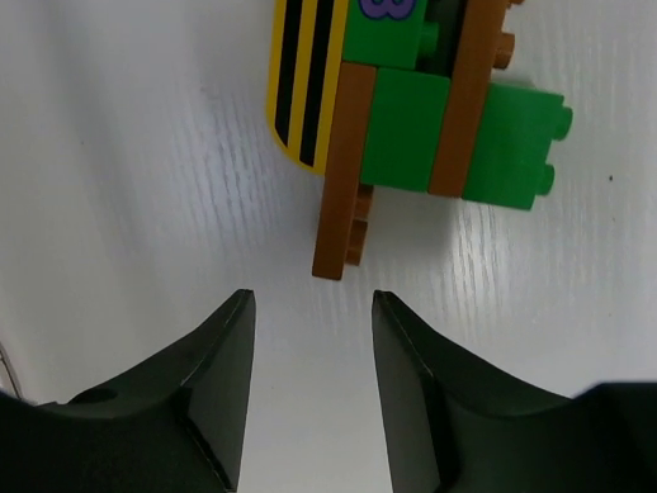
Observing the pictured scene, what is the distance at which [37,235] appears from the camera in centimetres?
19.6

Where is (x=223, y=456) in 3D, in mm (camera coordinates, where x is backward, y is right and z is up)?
(-100, -21, -42)

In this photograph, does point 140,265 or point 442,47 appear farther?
point 140,265

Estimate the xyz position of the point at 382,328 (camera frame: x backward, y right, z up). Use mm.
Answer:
(-129, 14, -21)

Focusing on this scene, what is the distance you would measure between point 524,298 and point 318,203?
8.0 centimetres

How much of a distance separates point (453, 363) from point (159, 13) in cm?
14.1

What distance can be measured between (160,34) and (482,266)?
0.440 ft

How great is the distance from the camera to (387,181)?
0.136 metres

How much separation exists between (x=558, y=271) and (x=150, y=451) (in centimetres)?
15.2

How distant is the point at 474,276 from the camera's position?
17.6cm

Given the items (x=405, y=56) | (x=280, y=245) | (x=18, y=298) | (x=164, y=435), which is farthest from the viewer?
(x=18, y=298)

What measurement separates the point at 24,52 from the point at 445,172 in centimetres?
15.0

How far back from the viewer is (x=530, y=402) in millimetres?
70

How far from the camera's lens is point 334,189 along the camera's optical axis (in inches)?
5.45

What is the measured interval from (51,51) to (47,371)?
0.139m

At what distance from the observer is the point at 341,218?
0.465 feet

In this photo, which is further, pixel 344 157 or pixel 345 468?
pixel 345 468

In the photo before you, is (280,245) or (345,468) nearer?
(280,245)

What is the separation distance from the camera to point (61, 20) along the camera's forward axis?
16.3 centimetres

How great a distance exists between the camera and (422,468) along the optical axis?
0.270 feet

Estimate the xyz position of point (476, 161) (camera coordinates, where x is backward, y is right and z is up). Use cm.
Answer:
(-13.2, 3.9, 2.3)

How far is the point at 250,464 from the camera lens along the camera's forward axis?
0.738ft

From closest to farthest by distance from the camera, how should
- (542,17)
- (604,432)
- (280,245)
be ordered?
(604,432) < (542,17) < (280,245)
